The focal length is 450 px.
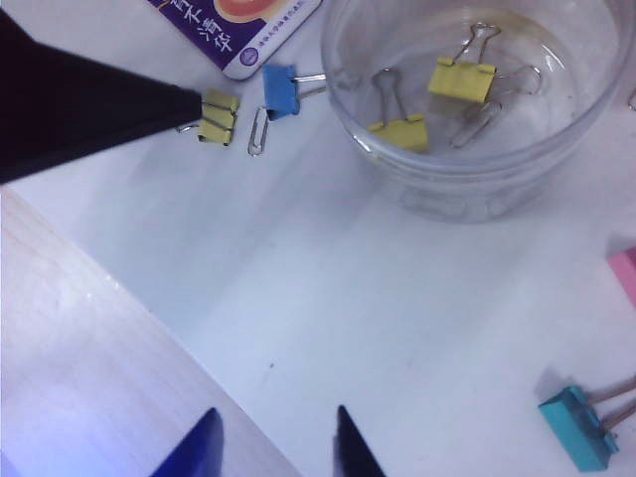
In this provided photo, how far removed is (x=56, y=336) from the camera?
12.12 inches

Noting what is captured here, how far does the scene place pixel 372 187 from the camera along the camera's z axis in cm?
21.1

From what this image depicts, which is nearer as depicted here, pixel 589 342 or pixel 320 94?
pixel 589 342

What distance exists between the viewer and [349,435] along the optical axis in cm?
8.6

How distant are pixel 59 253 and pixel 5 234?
0.053 meters

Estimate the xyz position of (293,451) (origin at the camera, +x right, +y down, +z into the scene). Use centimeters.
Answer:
(-1.3, 9.3, 19.6)

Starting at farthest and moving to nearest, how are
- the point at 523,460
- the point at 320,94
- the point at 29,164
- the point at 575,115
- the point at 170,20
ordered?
the point at 170,20 > the point at 320,94 > the point at 575,115 > the point at 523,460 > the point at 29,164

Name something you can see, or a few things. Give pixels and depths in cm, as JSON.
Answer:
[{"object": "round box", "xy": [477, 109], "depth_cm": 20.4}]

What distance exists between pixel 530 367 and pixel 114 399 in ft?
0.803

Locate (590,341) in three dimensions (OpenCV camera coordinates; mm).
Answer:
(103, 40, 176)

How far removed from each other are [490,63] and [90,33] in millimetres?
233

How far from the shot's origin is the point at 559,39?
19.3cm

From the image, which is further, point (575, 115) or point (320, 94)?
point (320, 94)

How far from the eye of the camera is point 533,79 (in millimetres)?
202

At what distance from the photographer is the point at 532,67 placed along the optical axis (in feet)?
0.664

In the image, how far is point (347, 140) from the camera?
220 mm

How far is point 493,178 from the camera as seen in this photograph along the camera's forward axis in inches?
5.73

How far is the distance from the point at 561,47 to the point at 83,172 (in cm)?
25.0
